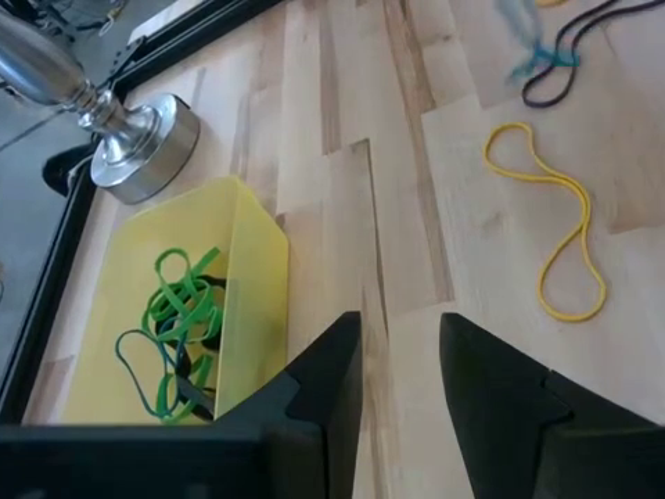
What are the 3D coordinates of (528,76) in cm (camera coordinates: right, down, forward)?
(13.6, -12.0, 30.2)

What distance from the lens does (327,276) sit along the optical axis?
0.312 m

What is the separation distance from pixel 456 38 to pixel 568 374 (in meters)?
0.276

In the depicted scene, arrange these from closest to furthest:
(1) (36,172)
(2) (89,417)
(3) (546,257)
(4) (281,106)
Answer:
(3) (546,257), (2) (89,417), (4) (281,106), (1) (36,172)

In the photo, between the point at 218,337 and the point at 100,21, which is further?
the point at 100,21

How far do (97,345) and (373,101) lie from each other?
27.8 cm

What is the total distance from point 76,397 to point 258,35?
0.425 meters

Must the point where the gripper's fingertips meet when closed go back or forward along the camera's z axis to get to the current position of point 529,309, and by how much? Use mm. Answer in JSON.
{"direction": "forward", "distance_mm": 123}

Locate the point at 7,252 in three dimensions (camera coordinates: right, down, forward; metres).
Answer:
(-1.857, 0.020, 2.672)

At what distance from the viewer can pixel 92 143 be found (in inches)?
22.24

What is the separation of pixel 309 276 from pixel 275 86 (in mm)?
235

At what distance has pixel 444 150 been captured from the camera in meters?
0.311

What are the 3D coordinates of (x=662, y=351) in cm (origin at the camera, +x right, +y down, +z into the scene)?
(14.9, 4.6, 19.1)

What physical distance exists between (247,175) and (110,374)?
0.198 meters

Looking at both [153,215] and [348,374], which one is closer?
[348,374]

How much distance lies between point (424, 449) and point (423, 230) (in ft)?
0.432

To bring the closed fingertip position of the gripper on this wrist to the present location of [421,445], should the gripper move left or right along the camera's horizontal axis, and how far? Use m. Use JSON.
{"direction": "right", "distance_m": 0.029}

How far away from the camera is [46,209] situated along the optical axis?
2.685 metres

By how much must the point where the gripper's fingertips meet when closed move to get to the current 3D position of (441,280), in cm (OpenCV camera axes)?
(4.8, -0.1, 15.8)

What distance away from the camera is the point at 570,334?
0.215 metres

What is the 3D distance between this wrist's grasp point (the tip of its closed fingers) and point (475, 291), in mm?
157

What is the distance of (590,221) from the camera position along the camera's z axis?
0.772 ft

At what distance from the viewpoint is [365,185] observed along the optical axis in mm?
334

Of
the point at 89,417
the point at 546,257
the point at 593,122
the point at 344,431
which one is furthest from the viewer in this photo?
the point at 89,417

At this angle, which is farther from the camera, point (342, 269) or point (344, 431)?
point (342, 269)

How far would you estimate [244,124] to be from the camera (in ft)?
1.498

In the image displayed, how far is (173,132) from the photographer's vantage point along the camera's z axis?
470 millimetres
